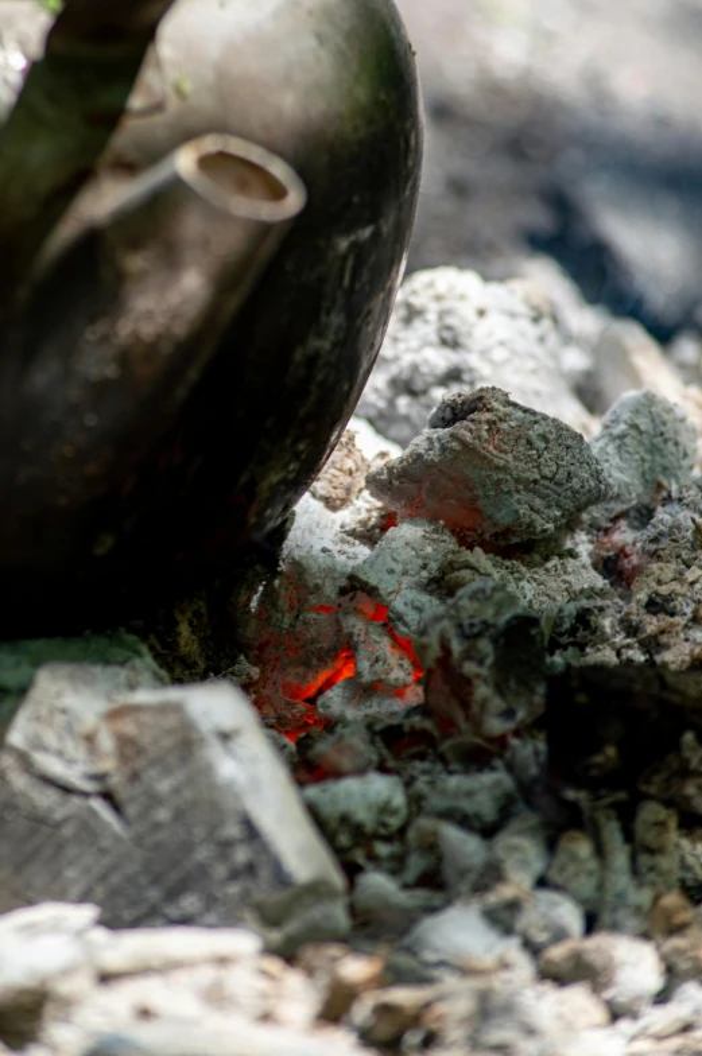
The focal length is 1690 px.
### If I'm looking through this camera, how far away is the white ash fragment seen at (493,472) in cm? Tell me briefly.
It's roughly 43.0cm from the lens.

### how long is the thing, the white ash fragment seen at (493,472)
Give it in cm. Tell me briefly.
6.0cm, roughly.

